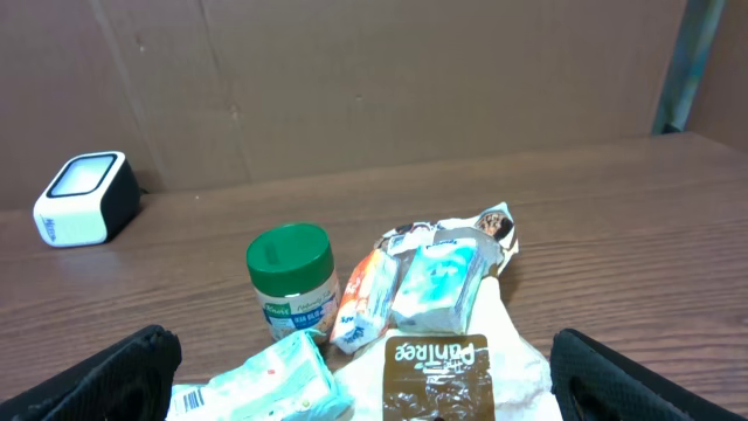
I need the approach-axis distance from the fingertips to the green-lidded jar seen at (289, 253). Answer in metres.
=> The green-lidded jar seen at (289, 253): 0.174 metres.
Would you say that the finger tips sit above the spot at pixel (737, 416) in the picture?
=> Yes.
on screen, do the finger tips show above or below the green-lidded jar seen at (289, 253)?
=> In the camera image, the finger tips are below the green-lidded jar seen at (289, 253).
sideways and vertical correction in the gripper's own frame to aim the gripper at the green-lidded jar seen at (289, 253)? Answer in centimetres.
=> The gripper should go 6.3 centimetres to the left and 7.8 centimetres down.
